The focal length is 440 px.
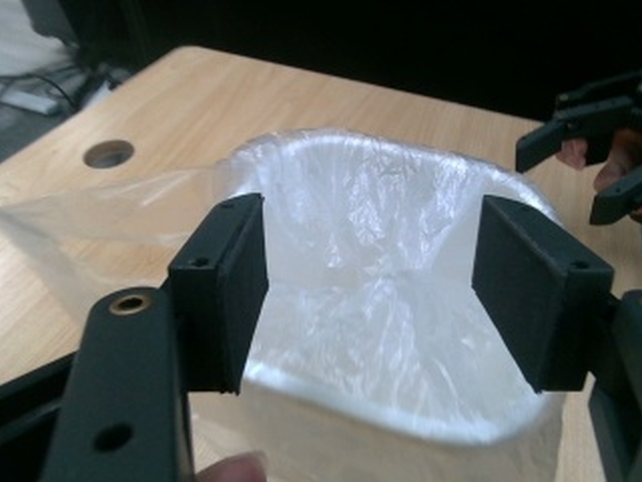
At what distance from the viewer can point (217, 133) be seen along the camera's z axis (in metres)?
0.483

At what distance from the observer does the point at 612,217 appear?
9.07 inches

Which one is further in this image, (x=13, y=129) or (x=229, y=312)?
(x=13, y=129)

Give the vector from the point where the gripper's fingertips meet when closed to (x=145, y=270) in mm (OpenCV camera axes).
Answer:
(-150, 28, 246)

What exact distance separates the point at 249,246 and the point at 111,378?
41 mm

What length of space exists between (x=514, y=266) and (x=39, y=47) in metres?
2.352

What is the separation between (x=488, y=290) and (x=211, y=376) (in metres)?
0.064

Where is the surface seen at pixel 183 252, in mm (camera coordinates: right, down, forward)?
(-25, 2, 83)

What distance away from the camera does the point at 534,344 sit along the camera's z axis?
0.082 m

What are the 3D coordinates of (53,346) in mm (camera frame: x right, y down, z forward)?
(-183, 72, 308)

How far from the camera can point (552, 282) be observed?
7.5 cm

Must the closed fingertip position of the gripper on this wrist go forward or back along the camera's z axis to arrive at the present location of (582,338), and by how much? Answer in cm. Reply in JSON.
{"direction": "back", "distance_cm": 3.1}

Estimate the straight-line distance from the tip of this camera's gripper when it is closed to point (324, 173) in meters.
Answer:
0.088

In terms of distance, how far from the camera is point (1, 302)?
13.14 inches

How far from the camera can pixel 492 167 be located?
0.607 feet

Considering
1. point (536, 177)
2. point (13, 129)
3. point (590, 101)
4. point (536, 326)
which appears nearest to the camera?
point (536, 326)

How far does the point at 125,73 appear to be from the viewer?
1741mm

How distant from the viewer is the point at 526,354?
8.5 centimetres

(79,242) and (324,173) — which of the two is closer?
(324,173)

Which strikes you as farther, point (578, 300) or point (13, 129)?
point (13, 129)

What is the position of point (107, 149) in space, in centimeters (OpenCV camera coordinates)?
(-22.1, -9.5, 46.5)

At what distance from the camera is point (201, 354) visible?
0.082 m

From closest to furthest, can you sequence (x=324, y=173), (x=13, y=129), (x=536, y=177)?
1. (x=324, y=173)
2. (x=536, y=177)
3. (x=13, y=129)

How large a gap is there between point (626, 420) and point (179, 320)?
76 mm

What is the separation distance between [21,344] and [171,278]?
11.82 inches

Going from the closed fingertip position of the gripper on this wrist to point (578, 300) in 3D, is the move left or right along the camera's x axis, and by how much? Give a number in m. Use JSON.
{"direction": "right", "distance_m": 0.034}
